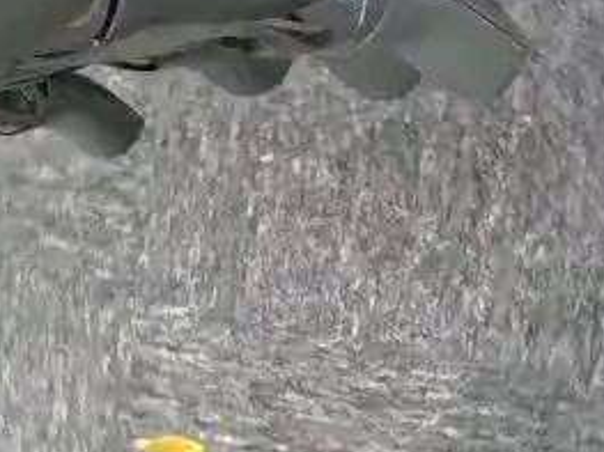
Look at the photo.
Prompt: Camera distance of the point at (559, 356)? Report lengths in meters. Answer in JSON.
Response: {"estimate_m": 0.475}

Prompt: camera to the point at (343, 356) distance pls
Report lengths in meters. Answer in JSON.
Response: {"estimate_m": 0.528}

Prompt: Can you see whether the point at (561, 354) or the point at (276, 437) is farther from the camera? Answer in JSON.
Response: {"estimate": "point at (276, 437)"}

